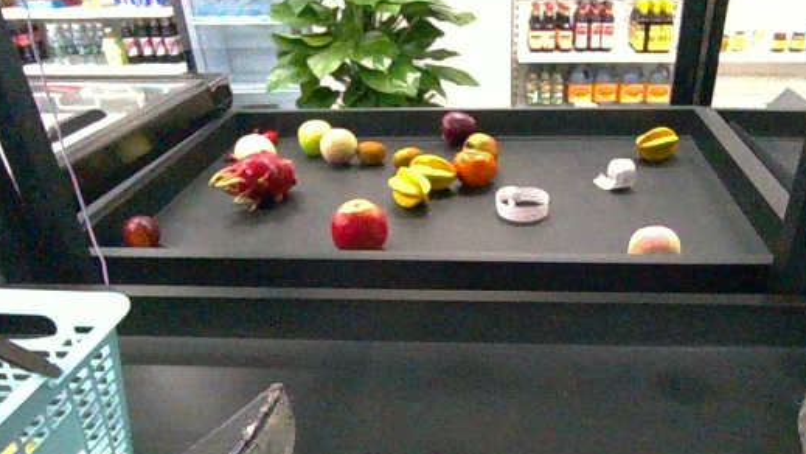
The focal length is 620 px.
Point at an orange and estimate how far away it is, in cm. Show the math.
Location: (475, 167)
Endpoints: (455, 168), (496, 168)
Apparent size = 496 - 455 = 41 px
Physical size: about 8.1 cm
Distance from the camera = focal length * physical size / apparent size = 620 * 8.1 / 41 = 122.5 cm
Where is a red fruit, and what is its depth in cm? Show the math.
Location: (261, 176)
Endpoints: (223, 191), (293, 169)
Apparent size = sqrt((293 - 223)^2 + (191 - 169)^2) = 73 px
Physical size: about 13.6 cm
Distance from the camera = focal length * physical size / apparent size = 620 * 13.6 / 73 = 115.5 cm
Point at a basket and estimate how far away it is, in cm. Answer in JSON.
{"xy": [58, 440], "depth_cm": 52.4}
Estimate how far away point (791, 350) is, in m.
0.79
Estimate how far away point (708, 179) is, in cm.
125.0
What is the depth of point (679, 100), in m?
1.81
